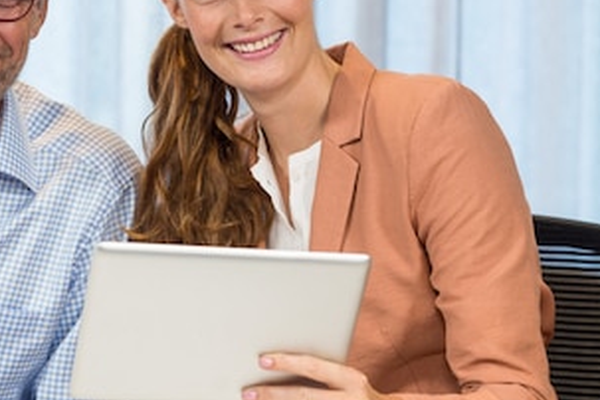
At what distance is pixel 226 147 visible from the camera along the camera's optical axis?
211 cm

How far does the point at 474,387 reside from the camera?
182 cm

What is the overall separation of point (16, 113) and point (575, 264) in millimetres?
752

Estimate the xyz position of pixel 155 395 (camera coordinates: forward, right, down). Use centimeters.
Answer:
(153, -14, 18)

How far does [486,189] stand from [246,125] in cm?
39

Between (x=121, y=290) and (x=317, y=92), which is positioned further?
(x=317, y=92)

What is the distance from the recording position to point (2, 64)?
2.06m

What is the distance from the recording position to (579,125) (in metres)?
4.05

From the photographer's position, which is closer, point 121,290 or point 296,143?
point 121,290

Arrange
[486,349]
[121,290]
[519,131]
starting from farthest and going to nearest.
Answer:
[519,131] > [486,349] > [121,290]

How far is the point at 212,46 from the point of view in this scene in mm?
1989

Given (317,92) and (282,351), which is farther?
(317,92)

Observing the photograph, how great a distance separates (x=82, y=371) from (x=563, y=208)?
271cm

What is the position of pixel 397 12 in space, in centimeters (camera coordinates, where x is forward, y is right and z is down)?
(401, 24, -46)

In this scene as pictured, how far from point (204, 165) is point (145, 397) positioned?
1.91 feet

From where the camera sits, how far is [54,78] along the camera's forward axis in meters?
3.90

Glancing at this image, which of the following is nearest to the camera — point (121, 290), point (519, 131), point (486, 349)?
point (121, 290)

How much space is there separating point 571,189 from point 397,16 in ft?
1.97

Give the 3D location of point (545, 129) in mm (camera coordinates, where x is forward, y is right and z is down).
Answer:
(4022, 595, -171)

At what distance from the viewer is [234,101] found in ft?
7.04

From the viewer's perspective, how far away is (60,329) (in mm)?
2053

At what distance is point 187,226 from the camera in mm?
2018

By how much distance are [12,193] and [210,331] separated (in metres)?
0.67
